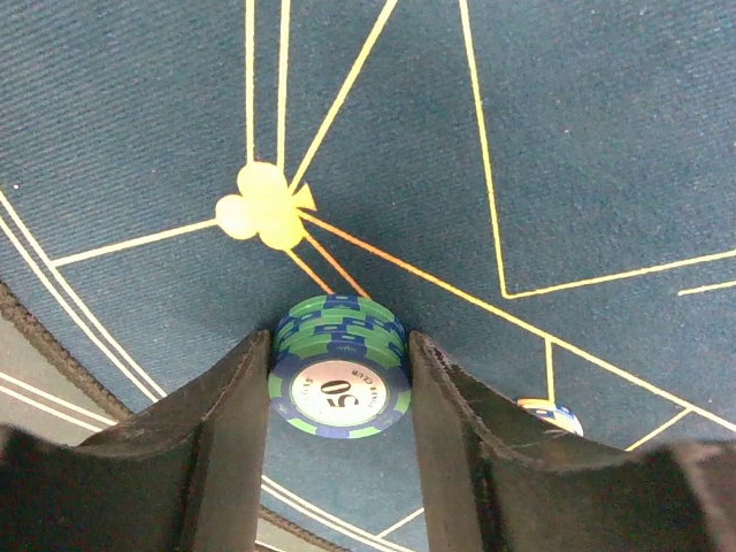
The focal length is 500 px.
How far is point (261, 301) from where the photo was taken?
14.0 centimetres

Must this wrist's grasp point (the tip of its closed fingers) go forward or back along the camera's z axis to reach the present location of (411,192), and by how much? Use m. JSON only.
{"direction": "back", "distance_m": 0.027}

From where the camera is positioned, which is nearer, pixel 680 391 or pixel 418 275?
pixel 418 275

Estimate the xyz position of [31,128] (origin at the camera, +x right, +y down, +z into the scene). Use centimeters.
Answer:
(-7.8, -3.4, 11.1)

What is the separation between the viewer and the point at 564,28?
0.329ft

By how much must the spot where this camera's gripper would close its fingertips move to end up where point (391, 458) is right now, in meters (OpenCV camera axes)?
(0.017, 0.039, 0.035)

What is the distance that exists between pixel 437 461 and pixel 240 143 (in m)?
0.084

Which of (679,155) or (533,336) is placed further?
(533,336)

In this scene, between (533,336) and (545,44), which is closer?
(545,44)

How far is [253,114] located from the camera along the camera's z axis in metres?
0.110

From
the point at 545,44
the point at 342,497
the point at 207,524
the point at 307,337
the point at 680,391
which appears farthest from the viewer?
the point at 342,497

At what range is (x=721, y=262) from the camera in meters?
0.132

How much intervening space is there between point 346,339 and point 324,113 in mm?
57

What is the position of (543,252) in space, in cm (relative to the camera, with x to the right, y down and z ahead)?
(4.5, -0.6, 13.0)

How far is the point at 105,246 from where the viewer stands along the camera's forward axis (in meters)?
0.130

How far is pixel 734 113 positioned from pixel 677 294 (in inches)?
1.94

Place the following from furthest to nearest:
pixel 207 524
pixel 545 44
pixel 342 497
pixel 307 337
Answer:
pixel 342 497
pixel 307 337
pixel 545 44
pixel 207 524

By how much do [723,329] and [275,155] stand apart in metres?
0.134

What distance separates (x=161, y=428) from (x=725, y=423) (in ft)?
0.589

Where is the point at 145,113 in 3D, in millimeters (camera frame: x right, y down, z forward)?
(-50, -36, 109)

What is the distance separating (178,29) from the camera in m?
0.100

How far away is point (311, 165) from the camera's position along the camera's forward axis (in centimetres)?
11.7

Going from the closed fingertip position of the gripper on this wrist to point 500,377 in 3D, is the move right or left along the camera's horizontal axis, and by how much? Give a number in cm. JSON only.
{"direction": "right", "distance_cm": 5.0}

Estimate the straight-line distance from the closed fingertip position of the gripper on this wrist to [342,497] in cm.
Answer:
7.8

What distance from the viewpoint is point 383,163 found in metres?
0.117

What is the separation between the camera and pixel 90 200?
4.79 inches

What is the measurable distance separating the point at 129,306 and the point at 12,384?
68 millimetres
